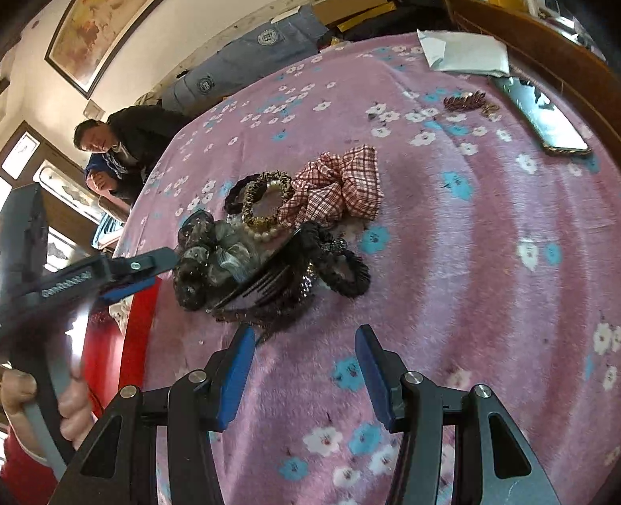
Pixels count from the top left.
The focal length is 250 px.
What is the depth value of the seated person seen at x=121, y=146? A rough figure will do. Use a full sentence.
The seated person seen at x=121, y=146 has a depth from the camera of 95 cm.

What distance separates pixel x=173, y=128 from the camera? A rough figure will do. Use a full sentence.
The scene depth at pixel x=173, y=128 is 103 cm.

depth from camera for the small brown clip seen at x=467, y=102
A rough figure will do. Use a full sentence.
Relative to the camera, the small brown clip seen at x=467, y=102 sits at a depth of 20 cm.

